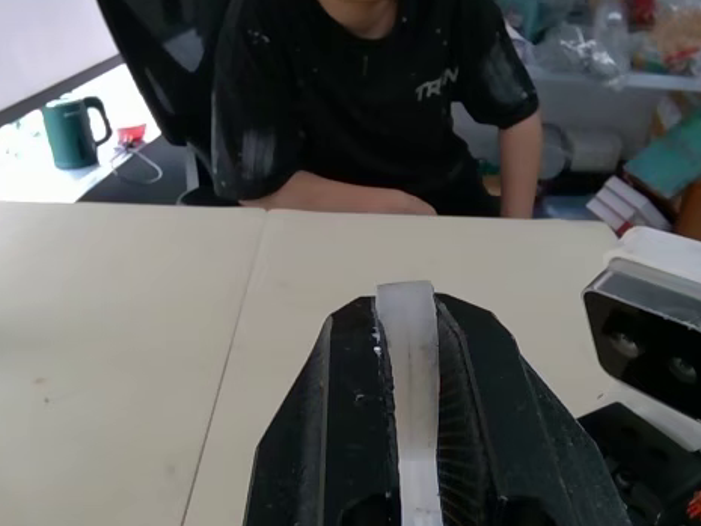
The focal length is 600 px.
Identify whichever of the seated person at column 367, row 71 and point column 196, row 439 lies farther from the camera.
The seated person at column 367, row 71, by depth.

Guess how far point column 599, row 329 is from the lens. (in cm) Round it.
It's roughly 17 cm from the lens.

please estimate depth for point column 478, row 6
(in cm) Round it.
It's roughly 88 cm from the lens.

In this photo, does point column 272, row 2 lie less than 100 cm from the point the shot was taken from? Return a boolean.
true

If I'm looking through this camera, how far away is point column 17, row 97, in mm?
It's 1103 mm away.

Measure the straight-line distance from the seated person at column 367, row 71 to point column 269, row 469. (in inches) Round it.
I'd say 33 in.

